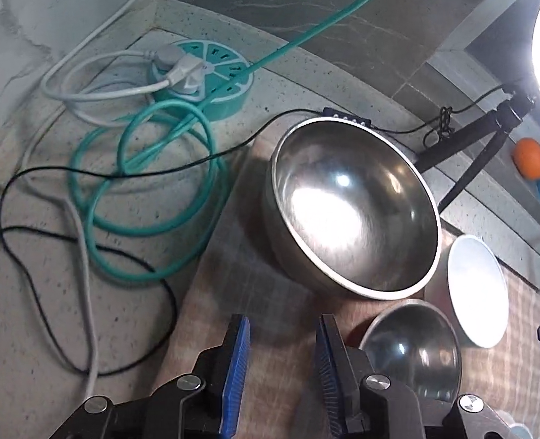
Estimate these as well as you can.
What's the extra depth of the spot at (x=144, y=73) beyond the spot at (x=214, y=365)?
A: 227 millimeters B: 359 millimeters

A: 227 millimeters

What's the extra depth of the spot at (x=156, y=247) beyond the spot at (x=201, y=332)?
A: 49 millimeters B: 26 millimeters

A: 49 millimeters

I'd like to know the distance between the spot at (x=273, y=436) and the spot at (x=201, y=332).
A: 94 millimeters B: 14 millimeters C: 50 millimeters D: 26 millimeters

A: 94 millimeters

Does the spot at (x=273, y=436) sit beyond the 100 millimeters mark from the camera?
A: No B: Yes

B: Yes

